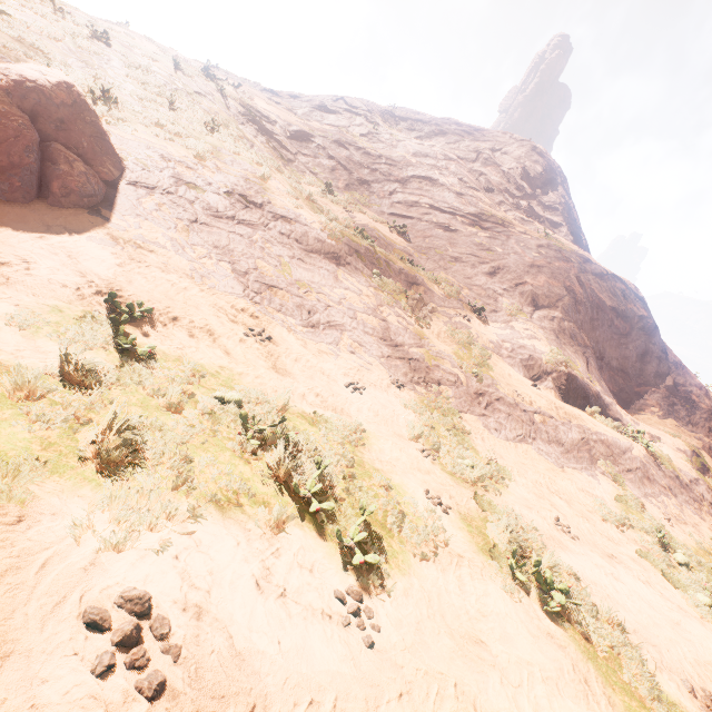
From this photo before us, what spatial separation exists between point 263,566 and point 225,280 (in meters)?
7.81

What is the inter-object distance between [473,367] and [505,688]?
9.51m

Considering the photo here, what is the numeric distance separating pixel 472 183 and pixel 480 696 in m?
32.3

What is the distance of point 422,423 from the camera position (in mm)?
9227

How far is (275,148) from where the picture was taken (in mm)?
20578

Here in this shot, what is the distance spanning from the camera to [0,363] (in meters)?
4.36

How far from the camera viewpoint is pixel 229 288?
9.55 m

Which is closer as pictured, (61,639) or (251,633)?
(61,639)

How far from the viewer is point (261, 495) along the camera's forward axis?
4.49 m

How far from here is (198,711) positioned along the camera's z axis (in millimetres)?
2271

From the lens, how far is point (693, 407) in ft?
74.3

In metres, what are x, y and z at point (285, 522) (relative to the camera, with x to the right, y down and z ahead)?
(-0.83, 1.96, 4.20)

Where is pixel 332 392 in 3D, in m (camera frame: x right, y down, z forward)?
(-0.56, 0.85, 8.38)

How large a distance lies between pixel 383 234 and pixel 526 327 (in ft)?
26.9

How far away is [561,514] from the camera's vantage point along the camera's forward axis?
859 centimetres

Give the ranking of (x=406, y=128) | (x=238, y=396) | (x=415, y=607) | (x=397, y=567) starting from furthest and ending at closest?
(x=406, y=128)
(x=238, y=396)
(x=397, y=567)
(x=415, y=607)

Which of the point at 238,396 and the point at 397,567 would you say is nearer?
the point at 397,567

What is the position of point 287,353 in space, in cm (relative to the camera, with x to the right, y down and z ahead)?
(-170, -7, 882)

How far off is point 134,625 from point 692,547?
15.4m

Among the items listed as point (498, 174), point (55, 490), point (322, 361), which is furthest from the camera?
point (498, 174)

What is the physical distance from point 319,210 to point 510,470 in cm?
1271

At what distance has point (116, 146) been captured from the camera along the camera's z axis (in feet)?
35.0

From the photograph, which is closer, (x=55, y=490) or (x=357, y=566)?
(x=55, y=490)
